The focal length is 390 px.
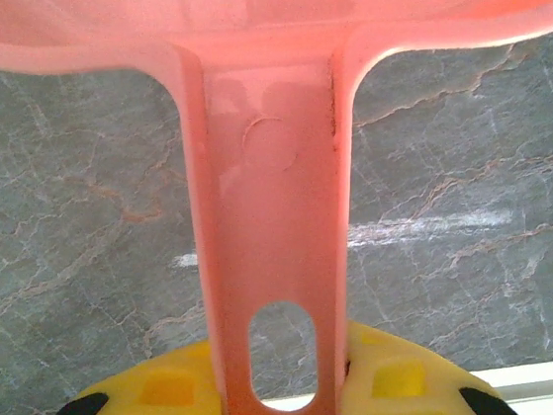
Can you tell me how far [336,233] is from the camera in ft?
0.229

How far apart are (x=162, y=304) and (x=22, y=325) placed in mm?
55

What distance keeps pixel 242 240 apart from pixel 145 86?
82 mm

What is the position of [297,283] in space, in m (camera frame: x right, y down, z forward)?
(0.004, 0.015, 0.075)

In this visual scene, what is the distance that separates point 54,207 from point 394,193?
123 millimetres

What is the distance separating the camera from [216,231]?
0.237 ft

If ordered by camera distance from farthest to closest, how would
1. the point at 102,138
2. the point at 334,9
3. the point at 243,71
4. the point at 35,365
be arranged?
the point at 35,365, the point at 102,138, the point at 334,9, the point at 243,71

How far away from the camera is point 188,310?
15.2 cm

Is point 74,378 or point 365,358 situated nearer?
point 365,358

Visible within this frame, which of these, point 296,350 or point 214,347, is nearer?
point 214,347

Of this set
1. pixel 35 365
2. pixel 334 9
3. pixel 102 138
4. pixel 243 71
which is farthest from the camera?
pixel 35 365

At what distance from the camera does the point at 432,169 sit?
14.2cm

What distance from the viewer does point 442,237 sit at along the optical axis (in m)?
0.149

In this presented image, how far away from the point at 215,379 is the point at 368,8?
0.105 meters

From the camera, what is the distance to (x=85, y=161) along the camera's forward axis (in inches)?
5.32

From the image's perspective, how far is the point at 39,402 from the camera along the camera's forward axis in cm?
16.0

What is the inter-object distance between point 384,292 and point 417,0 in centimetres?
10.3

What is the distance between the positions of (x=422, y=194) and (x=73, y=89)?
12.8 centimetres

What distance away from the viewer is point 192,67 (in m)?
0.060

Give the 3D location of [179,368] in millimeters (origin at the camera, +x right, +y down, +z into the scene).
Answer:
(-19, 31, 76)

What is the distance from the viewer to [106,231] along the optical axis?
14.2 cm

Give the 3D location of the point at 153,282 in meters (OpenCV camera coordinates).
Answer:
(-0.047, 0.028, 0.148)

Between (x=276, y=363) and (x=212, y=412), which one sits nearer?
(x=212, y=412)
